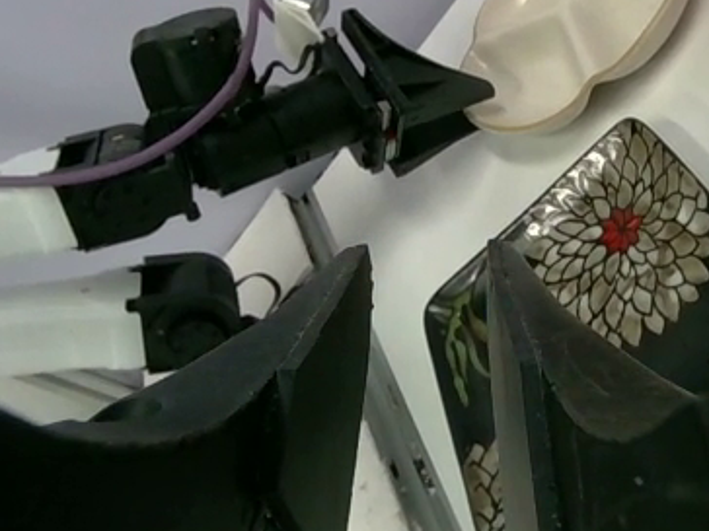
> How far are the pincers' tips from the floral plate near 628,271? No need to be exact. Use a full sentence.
The gap from the gripper tips to the floral plate near 628,271 is around 29cm.
